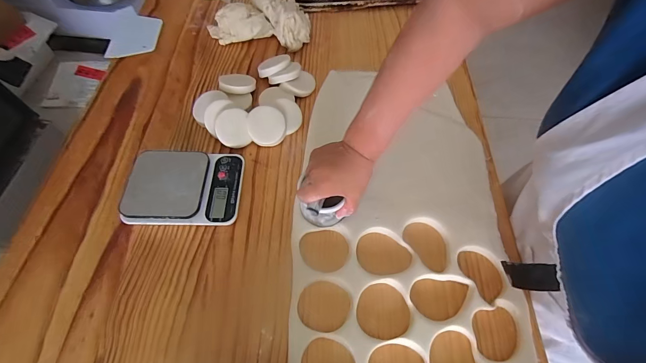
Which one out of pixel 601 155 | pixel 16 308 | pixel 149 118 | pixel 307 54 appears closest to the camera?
pixel 601 155

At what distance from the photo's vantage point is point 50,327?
41.7 centimetres

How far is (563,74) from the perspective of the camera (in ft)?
2.515

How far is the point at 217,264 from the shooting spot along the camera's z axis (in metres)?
0.470

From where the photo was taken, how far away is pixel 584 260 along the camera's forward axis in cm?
21.5

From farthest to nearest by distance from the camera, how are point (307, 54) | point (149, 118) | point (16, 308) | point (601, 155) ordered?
point (307, 54) > point (149, 118) > point (16, 308) > point (601, 155)

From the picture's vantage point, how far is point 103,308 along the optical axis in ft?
1.433

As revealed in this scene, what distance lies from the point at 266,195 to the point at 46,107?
1233 mm

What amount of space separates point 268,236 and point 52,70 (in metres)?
1.356

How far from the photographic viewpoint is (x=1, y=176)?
101.5 cm

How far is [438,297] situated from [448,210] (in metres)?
0.139

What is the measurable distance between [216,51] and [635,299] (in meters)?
0.733

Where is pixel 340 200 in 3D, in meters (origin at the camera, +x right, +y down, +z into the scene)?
(0.025, 0.026, 0.438)

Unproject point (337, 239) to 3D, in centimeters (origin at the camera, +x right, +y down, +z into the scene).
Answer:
(2.3, 9.0, 48.6)

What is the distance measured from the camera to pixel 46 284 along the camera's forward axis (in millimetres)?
446

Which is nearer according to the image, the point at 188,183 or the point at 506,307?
the point at 506,307

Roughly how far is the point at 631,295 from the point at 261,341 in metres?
0.377

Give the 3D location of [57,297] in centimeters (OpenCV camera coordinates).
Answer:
(-37.0, 16.2, 44.0)

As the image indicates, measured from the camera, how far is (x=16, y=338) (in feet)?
1.335

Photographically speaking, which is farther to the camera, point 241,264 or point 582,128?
point 241,264

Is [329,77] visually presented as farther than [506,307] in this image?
Yes

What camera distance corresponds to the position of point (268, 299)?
17.41 inches

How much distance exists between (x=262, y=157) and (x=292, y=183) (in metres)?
0.076
